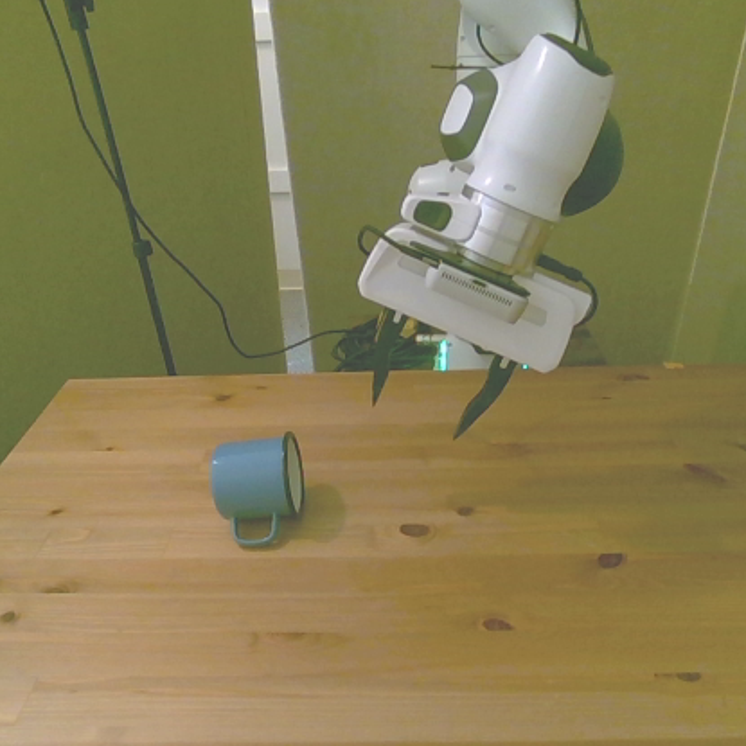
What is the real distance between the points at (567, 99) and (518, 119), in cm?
3.8
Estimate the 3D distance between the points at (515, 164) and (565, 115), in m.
0.051
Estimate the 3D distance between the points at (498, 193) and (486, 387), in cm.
17.9
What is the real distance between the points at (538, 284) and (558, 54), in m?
0.179
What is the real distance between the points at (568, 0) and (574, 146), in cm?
27.2
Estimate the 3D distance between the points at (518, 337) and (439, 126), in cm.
21.6
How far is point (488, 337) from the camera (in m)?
0.646
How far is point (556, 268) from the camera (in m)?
0.627
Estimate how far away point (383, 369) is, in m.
0.680
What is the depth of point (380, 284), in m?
0.644
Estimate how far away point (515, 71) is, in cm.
57.4
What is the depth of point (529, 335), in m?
0.639
